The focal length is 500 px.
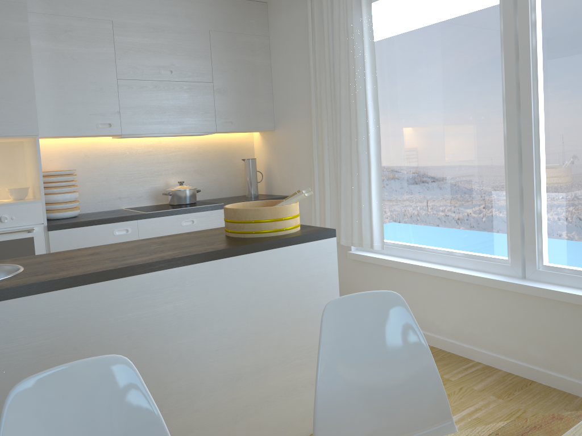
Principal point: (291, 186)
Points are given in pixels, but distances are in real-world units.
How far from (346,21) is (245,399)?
2646 mm

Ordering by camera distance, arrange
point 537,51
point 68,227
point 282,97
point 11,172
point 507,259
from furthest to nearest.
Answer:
point 282,97, point 11,172, point 68,227, point 507,259, point 537,51

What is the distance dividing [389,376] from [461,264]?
6.09 feet

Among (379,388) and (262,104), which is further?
(262,104)

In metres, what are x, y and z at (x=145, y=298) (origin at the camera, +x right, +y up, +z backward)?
(-0.55, -0.42, -1.90)

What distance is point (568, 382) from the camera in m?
2.61

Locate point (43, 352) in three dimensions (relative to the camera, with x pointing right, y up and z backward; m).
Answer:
(-0.84, -0.56, -1.70)

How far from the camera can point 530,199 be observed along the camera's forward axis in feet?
9.06

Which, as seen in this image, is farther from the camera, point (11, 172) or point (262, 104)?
point (262, 104)

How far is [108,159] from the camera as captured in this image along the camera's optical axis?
13.6 ft

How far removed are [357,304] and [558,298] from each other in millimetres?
1607

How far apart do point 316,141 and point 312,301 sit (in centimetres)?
191

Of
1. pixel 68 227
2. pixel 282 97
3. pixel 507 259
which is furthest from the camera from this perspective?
pixel 282 97

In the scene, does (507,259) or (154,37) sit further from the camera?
(154,37)

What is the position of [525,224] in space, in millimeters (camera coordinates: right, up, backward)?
(1305, -213, -2800)

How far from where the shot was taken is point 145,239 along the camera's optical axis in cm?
249

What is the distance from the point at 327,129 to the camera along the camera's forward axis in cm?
391

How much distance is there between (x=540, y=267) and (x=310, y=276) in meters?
1.35

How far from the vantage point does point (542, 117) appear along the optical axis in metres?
2.70

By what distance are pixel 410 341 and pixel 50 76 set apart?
10.3 feet

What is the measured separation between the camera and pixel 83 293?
177cm

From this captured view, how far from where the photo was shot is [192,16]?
163 inches

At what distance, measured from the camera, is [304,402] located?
2.35 meters
